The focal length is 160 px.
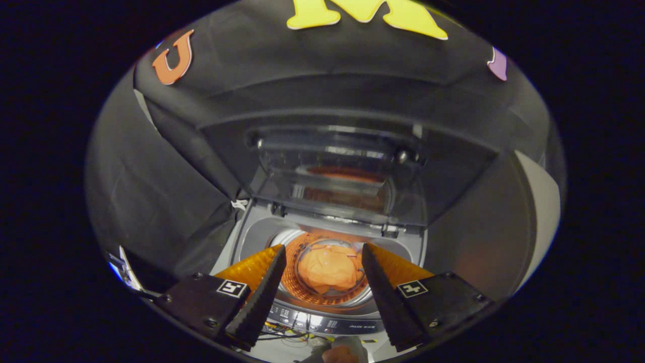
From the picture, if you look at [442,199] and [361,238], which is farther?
[361,238]

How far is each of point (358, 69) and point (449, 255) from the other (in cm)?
50.3

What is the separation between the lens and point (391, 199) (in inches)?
7.86

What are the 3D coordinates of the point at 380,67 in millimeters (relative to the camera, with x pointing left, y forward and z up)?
(-131, 278, 326)

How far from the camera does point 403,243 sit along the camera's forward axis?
243mm

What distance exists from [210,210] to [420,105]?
130.7cm

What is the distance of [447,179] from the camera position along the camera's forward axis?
0.142 m

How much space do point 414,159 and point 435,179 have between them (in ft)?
0.140

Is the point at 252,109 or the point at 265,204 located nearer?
the point at 265,204

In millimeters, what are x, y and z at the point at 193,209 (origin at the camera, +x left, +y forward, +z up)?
(882, 783, -202)

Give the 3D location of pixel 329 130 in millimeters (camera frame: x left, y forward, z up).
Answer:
(-2, 137, 54)

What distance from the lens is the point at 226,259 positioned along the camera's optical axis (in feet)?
3.032

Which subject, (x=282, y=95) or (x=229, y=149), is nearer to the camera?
(x=229, y=149)

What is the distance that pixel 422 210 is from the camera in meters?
0.201

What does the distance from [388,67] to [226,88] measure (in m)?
0.503

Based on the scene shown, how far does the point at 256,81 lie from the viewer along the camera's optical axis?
0.356 metres

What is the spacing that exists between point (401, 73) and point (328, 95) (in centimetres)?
21.5

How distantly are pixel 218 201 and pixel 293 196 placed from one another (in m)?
0.976

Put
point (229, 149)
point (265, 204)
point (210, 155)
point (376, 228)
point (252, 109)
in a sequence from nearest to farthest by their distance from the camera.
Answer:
point (229, 149)
point (376, 228)
point (265, 204)
point (252, 109)
point (210, 155)

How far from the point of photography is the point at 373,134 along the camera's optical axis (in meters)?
0.129

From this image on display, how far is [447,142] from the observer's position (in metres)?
0.110

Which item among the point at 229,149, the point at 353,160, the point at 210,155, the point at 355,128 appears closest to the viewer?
the point at 355,128

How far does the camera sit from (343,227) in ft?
0.945
